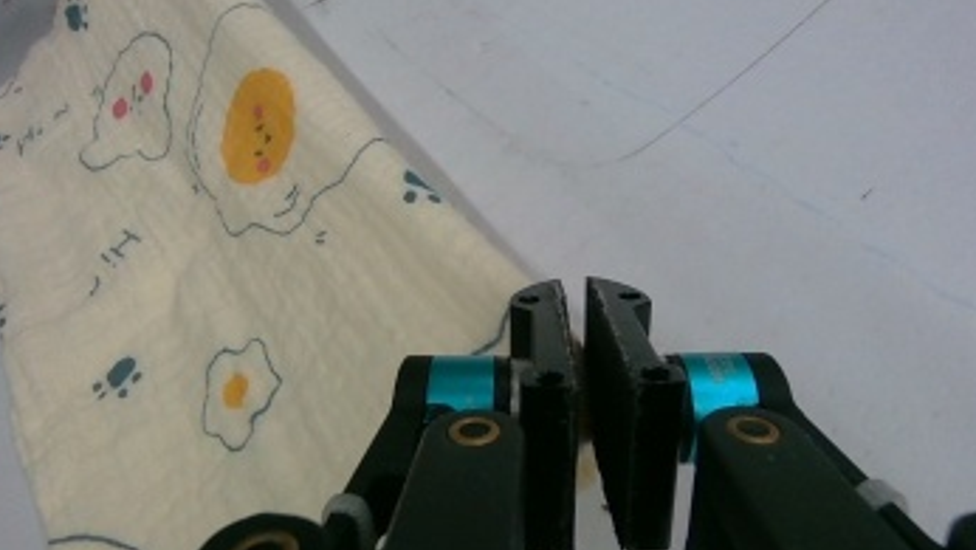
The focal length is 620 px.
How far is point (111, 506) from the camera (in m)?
0.17
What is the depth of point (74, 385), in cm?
19.0
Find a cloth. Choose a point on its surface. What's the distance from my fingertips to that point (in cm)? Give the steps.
Where the fingertips would meet: at (558, 345), depth ≈ 11.2 cm
Cloth: at (229, 260), depth ≈ 19.5 cm
Ahead = object depth - fingertip depth = 19.5 - 11.2 = 8.3 cm
Right of the fingertips ≈ -9.8 cm
Down from the fingertips ≈ -2.2 cm
Straight-line distance = √(ahead² + right² + down²) = √(8.3² + (-9.8)² + (-2.2)²) = 13.0 cm
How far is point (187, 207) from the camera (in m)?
0.21
